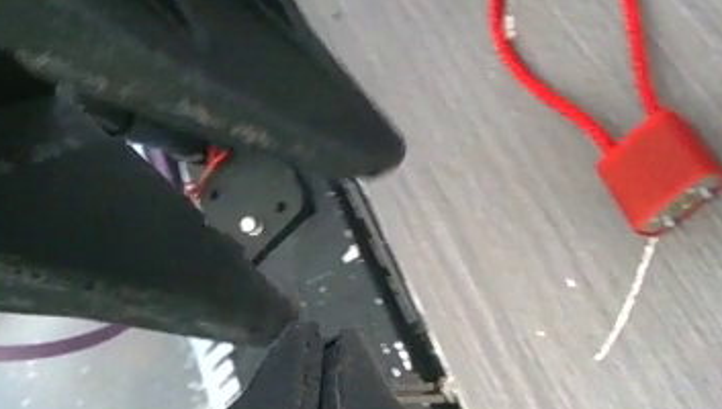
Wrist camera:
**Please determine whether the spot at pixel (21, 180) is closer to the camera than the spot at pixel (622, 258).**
Yes

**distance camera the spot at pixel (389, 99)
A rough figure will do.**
Roughly 42 cm

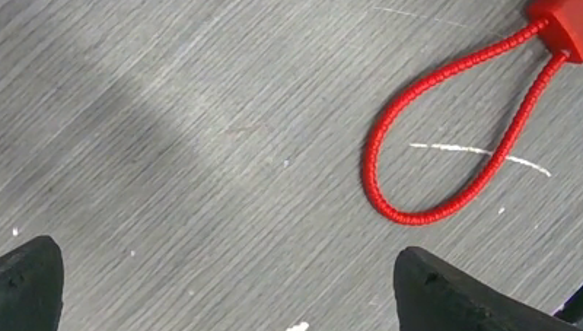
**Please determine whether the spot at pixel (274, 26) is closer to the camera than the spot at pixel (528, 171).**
Yes

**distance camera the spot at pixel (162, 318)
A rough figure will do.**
Roughly 25 cm

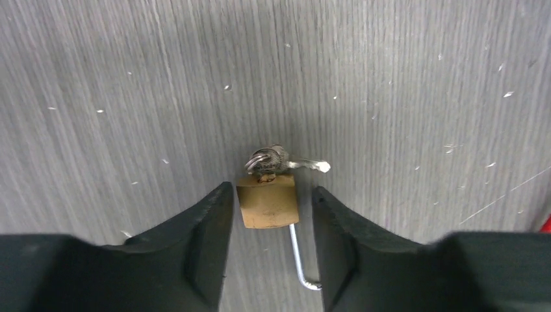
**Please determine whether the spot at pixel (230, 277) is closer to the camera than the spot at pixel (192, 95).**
No

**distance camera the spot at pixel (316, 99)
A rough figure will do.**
Roughly 14 cm

